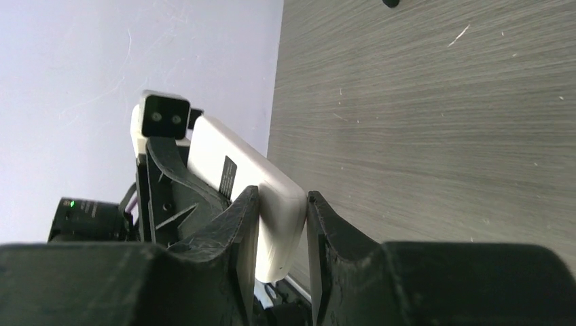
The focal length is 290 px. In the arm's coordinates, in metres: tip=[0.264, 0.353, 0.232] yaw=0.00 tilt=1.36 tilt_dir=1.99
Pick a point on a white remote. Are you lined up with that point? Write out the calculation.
White remote: at (227, 163)
Where the gripper would land if lowered straight down: (510, 210)
Offset right in the image ≈ -0.035 m
Offset up in the image ≈ 0.023 m
Image right, in the arm's axes = (cos(yaw), sin(yaw)) = (cos(0.00), sin(0.00)) = (1.000, 0.000)
Image up, in the arm's axes = (-sin(yaw), cos(yaw)) = (0.000, 1.000)
Move = offset right × image right + offset up × image up = -0.035 × (1.000, 0.000) + 0.023 × (0.000, 1.000) = (-0.035, 0.023) m
Goal = tip + move = (0.264, 0.353) + (-0.035, 0.023) = (0.229, 0.376) m
Length of the move = √((-0.035)² + 0.023²) = 0.042 m
Lined up (within 0.02 m)? 0.042 ≥ 0.02, so no
